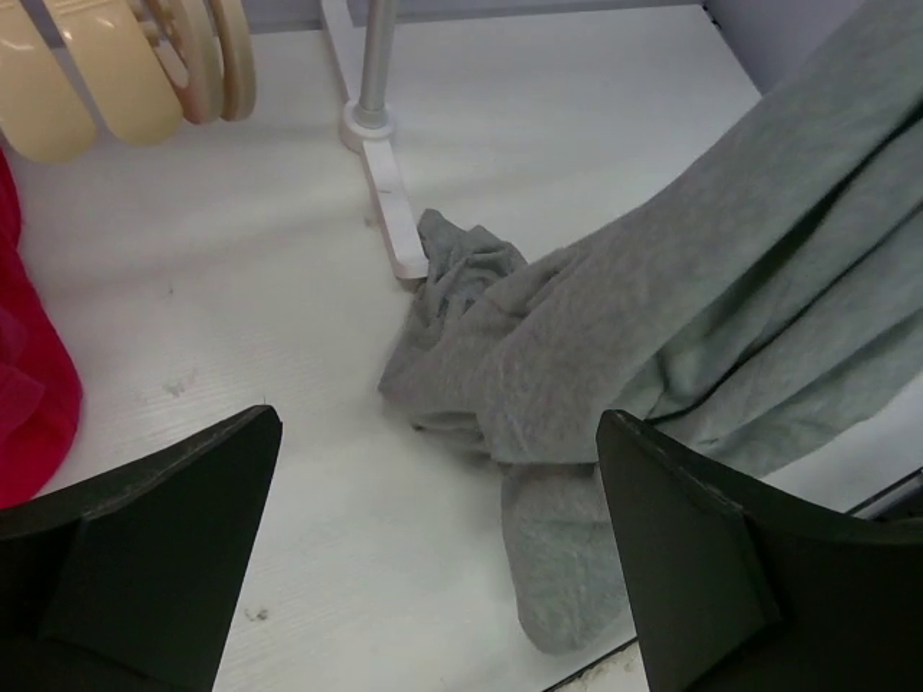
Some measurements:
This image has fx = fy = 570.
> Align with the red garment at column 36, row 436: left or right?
left
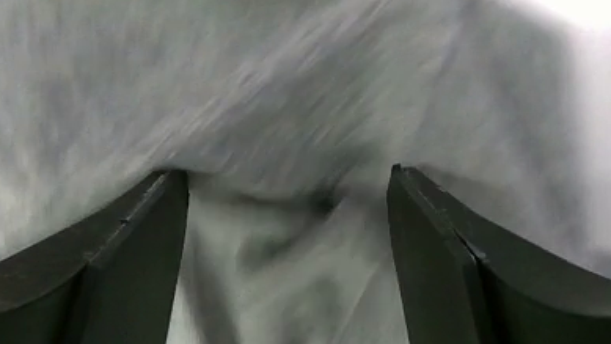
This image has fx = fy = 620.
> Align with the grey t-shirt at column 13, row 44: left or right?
left
